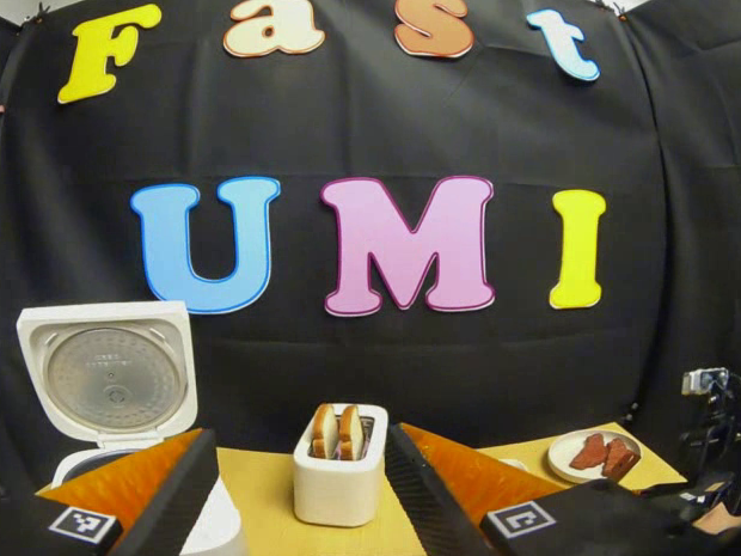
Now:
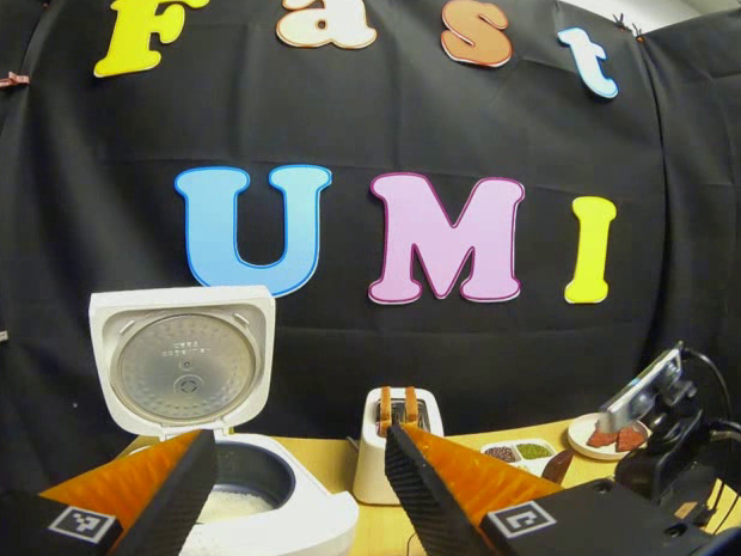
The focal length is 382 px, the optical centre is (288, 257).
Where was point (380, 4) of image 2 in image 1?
[330, 4]
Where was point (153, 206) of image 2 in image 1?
[116, 225]
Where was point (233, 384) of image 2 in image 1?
[161, 396]
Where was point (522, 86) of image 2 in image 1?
[488, 76]
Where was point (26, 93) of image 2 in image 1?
[2, 122]
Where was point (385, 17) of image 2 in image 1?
[335, 17]
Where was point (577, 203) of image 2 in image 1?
[559, 198]
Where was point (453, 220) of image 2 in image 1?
[412, 225]
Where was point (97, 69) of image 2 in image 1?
[60, 96]
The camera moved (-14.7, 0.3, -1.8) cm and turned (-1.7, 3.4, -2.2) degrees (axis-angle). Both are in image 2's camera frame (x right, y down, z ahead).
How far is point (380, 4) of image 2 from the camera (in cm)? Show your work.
In image 1: (330, 4)
Lens distortion: too large to triangulate
Estimated depth ≈ 75.4 cm
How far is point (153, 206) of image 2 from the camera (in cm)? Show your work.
In image 1: (116, 225)
Lens distortion: too large to triangulate
Estimated depth ≈ 79.9 cm
